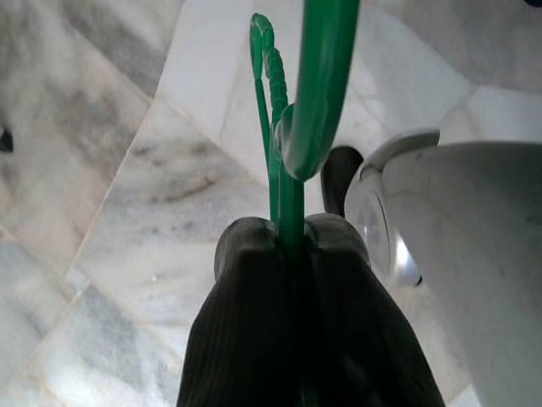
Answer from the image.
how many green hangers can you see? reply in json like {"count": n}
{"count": 1}
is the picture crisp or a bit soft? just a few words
a bit soft and grainy
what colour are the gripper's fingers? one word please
black
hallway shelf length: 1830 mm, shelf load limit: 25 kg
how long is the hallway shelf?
the hallway shelf is 1830 mm long.
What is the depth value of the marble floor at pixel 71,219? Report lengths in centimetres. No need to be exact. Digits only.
66
